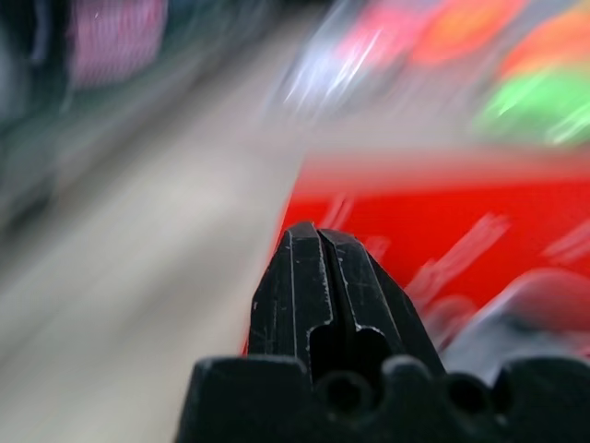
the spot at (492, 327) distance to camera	13.0 cm
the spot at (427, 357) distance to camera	6.0 cm
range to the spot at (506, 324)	12.9 cm
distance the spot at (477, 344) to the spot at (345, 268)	8.6 cm
